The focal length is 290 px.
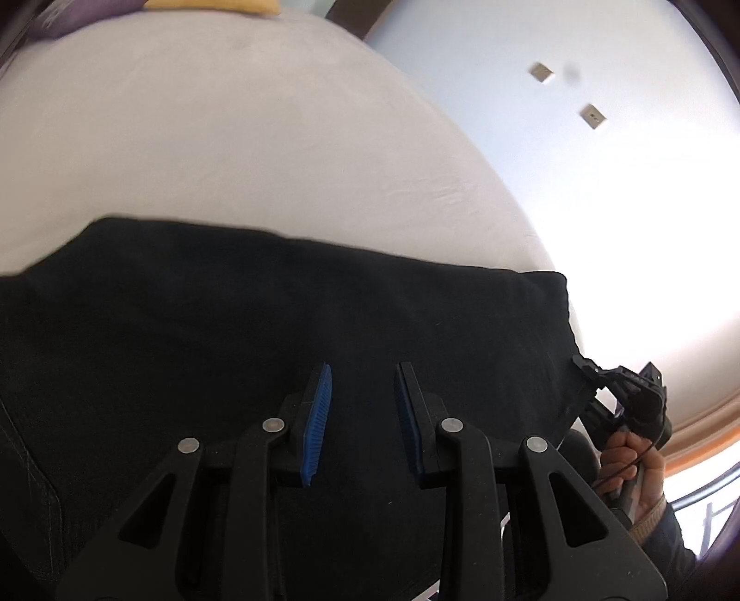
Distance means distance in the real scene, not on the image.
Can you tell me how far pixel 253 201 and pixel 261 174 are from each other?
0.032 metres

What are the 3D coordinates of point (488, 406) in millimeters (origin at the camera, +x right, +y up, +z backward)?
(92, -75, -194)

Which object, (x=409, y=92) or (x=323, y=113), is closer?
(x=323, y=113)

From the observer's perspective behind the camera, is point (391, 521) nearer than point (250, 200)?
Yes

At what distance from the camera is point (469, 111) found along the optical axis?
53.8 centimetres

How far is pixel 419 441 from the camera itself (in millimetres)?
73

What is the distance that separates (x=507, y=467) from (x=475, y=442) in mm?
12

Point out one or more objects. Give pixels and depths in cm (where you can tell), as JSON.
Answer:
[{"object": "white bed", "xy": [231, 139], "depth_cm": 19.8}, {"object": "black pants", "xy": [278, 324]}]

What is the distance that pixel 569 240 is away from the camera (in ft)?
1.678

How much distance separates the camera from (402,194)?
0.270 m

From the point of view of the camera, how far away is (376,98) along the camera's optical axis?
375 mm

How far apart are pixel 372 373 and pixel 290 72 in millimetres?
423

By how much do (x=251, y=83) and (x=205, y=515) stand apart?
38.9 cm

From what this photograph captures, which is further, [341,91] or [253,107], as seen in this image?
[341,91]

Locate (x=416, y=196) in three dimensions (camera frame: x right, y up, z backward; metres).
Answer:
(0.051, 0.118, -0.280)

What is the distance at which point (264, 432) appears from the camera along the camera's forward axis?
72 mm

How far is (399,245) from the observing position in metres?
0.239

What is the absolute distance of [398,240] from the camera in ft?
0.788
